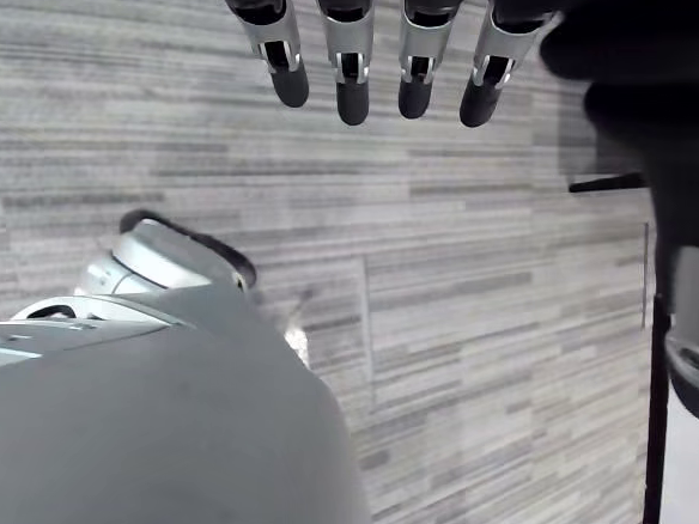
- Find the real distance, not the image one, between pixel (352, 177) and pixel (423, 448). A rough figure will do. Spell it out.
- Five hundred seventy-six millimetres
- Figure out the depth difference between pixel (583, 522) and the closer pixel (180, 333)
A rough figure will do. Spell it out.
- Eight hundred twenty-four millimetres
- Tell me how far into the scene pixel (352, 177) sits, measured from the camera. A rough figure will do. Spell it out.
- Six hundred seventy-one millimetres
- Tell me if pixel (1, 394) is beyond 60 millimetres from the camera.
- Yep
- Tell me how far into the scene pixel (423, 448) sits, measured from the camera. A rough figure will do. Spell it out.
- Seven hundred fifty-seven millimetres
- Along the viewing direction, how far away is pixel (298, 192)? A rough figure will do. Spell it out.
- Six hundred twenty-seven millimetres
